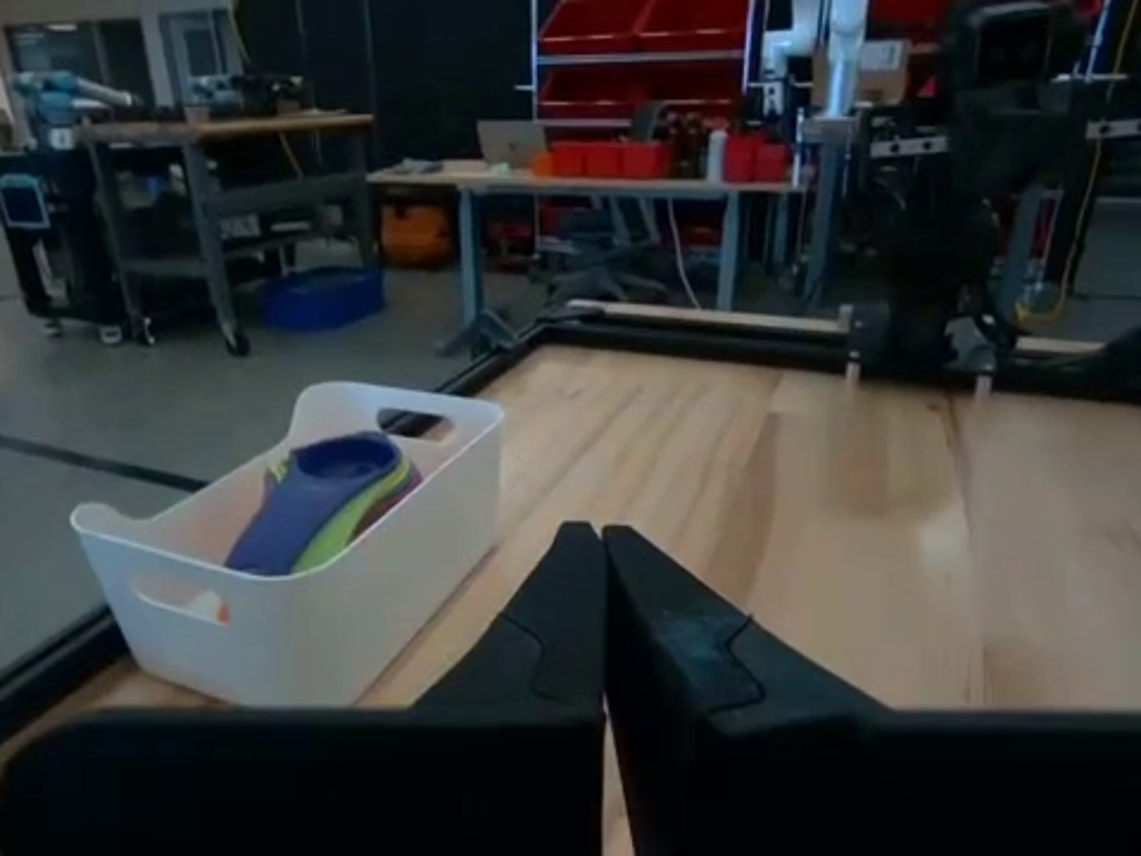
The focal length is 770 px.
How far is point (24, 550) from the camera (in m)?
2.10
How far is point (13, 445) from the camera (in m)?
2.74
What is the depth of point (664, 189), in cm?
274.4
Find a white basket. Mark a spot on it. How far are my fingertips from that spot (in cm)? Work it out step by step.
Where the fingertips would meet: at (613, 569), depth ≈ 11.0 cm
White basket: at (307, 633), depth ≈ 30.5 cm
Ahead = object depth − fingertip depth = 30.5 − 11.0 = 19.5 cm
Right of the fingertips ≈ -10.3 cm
Down from the fingertips ≈ 6.0 cm
Total distance = √(ahead² + right² + down²) = √(19.5² + (-10.3)² + 6.0²) = 22.9 cm
